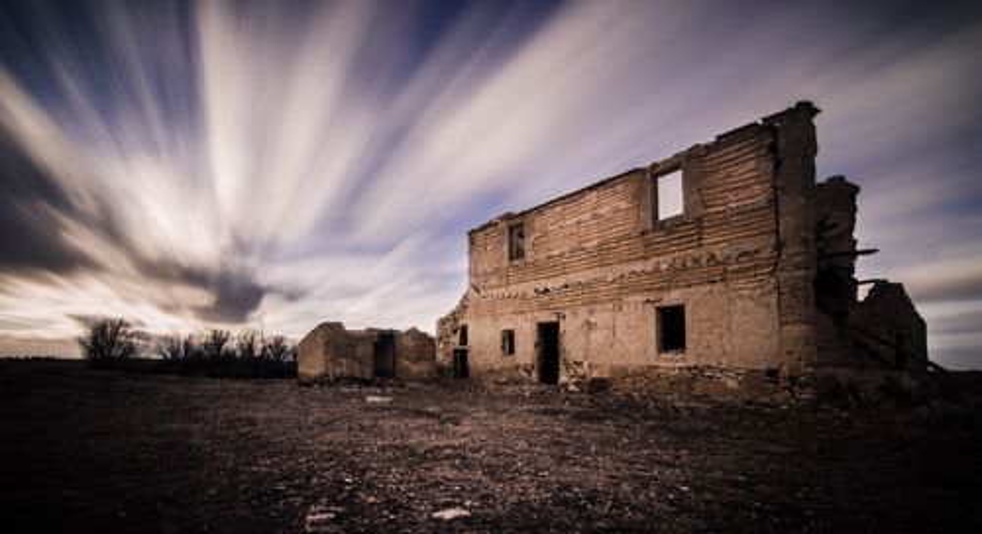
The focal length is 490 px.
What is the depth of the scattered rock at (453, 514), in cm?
352.6
